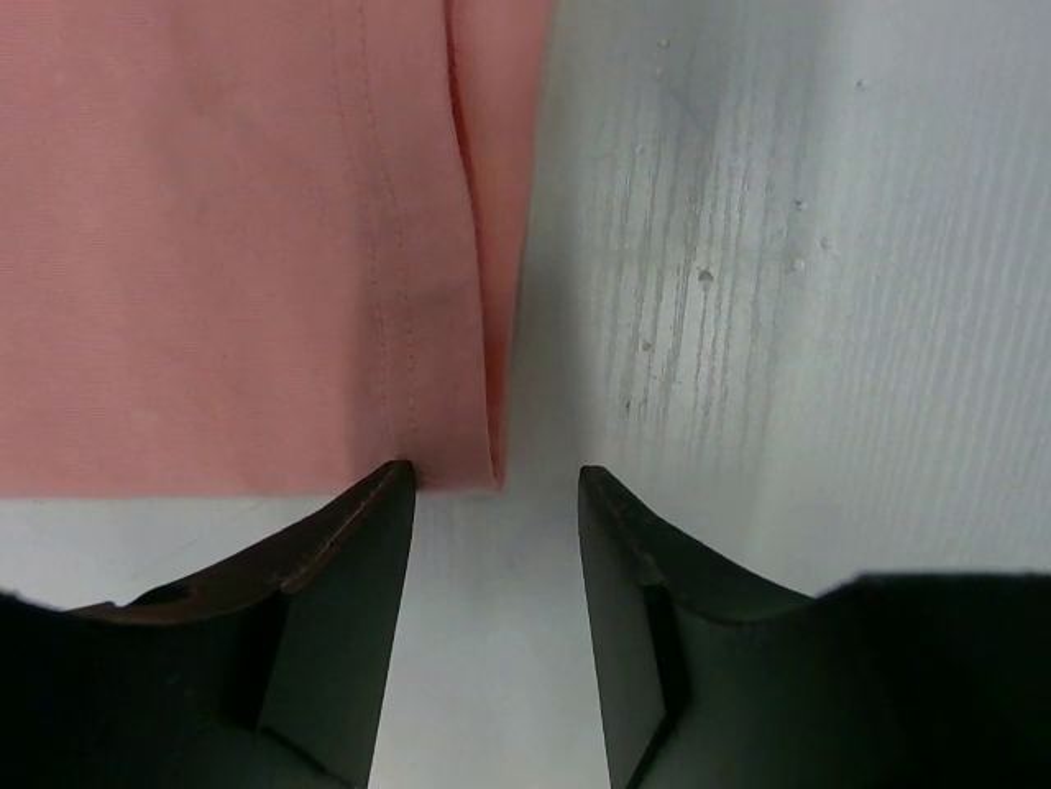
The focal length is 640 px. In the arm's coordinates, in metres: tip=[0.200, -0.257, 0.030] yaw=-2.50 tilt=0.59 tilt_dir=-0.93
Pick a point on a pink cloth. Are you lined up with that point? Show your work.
Pink cloth: at (265, 198)
Where the gripper would land: (496, 461)
Error right in the picture ≈ -0.051 m
Error up in the picture ≈ 0.063 m
Picture right, in the arm's axes = (cos(yaw), sin(yaw)) = (cos(-2.50), sin(-2.50)) = (-0.801, -0.598)
Picture up, in the arm's axes = (-sin(yaw), cos(yaw)) = (0.598, -0.801)
Move = error right · picture right + error up · picture up = -0.051 · (-0.801, -0.598) + 0.063 · (0.598, -0.801) = (0.079, -0.020) m
Goal = tip + move = (0.200, -0.257) + (0.079, -0.020) = (0.279, -0.277) m
Length of the move = √(0.079² + (-0.020)²) = 0.081 m
Lined up (within 0.02 m)? 0.081 ≥ 0.02, so no
